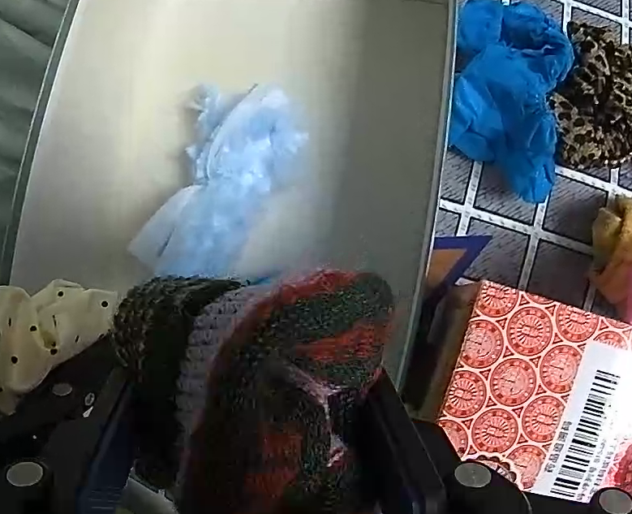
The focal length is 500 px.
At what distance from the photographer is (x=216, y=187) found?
0.264 meters

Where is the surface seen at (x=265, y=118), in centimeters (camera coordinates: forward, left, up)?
(26.5, 2.7, 7.6)

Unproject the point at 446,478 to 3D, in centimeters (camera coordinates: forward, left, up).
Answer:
(7.7, -2.3, -3.7)

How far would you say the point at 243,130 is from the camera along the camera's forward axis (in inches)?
10.47

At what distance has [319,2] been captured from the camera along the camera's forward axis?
0.978ft

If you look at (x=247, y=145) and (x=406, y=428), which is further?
(x=247, y=145)

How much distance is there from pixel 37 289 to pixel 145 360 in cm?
19.2

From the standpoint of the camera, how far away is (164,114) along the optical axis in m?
0.315

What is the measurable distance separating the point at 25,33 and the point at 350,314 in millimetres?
850

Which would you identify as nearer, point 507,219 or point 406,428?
point 406,428

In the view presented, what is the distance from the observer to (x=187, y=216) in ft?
0.859

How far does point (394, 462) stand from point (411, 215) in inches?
8.32

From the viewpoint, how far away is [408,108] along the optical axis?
0.284m

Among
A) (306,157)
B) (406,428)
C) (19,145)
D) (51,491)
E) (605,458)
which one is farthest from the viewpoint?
(19,145)

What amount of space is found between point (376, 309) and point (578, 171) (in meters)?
0.229

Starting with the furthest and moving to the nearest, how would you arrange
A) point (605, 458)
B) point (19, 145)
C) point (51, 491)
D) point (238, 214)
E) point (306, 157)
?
point (19, 145), point (306, 157), point (238, 214), point (605, 458), point (51, 491)

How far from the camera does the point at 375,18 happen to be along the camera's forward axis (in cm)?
29.1

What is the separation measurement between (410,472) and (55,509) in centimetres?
5.9

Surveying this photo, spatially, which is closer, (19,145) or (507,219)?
(507,219)

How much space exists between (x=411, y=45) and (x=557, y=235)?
0.142 metres

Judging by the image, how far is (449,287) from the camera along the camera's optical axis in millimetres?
275

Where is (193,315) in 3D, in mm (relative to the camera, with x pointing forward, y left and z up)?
(96, 24, -12)

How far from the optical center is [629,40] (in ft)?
0.847
